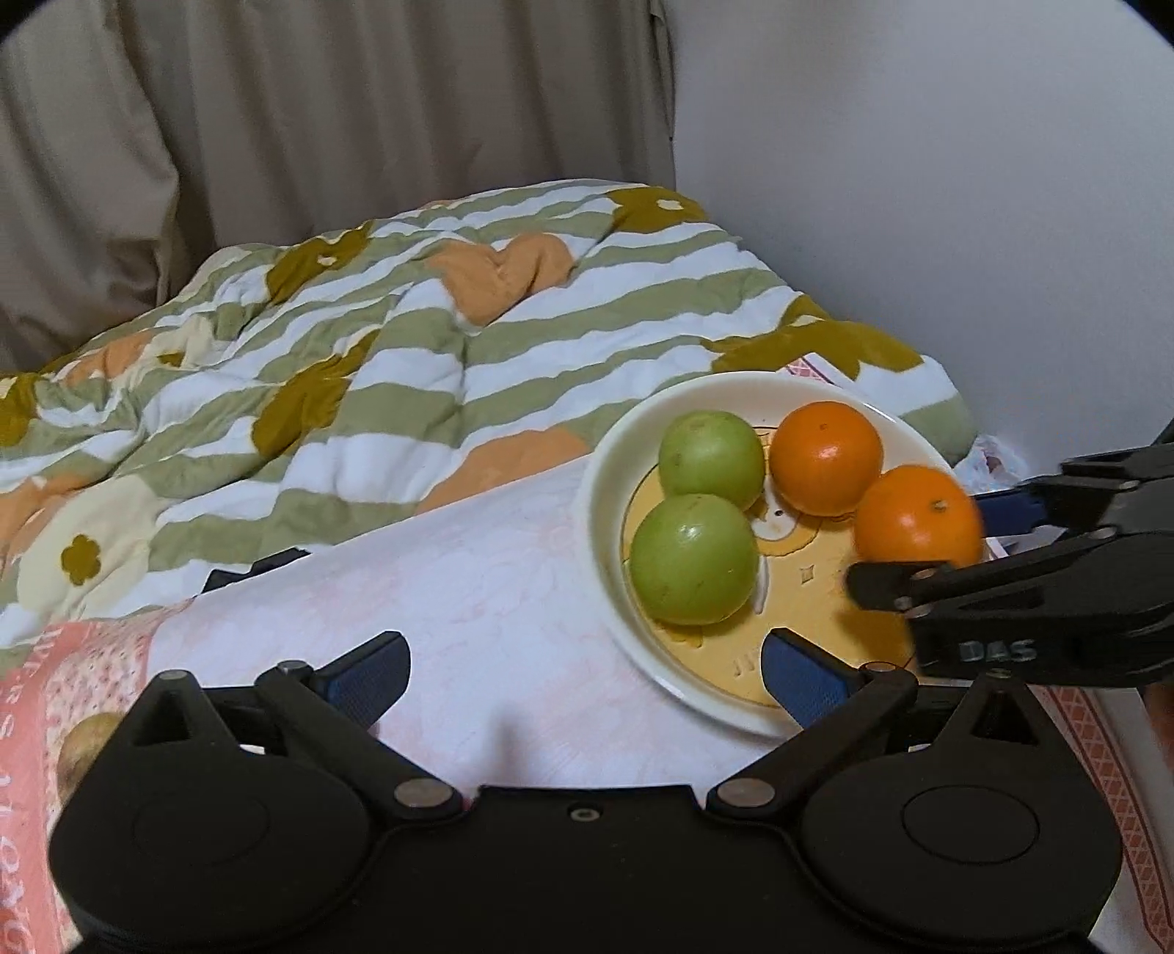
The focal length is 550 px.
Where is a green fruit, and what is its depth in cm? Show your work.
Location: (695, 551)
Opposite edges: (693, 494), (693, 624)
Size in the image = 624 - 494 = 130 px
Real size ≈ 5.3 cm
Distance from the camera = focal length · real size / size in the image = 550 · 5.3 / 130 = 22.4 cm
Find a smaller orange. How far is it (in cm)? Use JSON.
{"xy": [915, 514], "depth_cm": 17.9}
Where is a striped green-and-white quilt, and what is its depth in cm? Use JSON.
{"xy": [328, 389], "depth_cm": 60.2}
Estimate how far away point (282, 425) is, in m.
0.589
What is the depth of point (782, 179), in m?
0.822
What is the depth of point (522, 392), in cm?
63.0
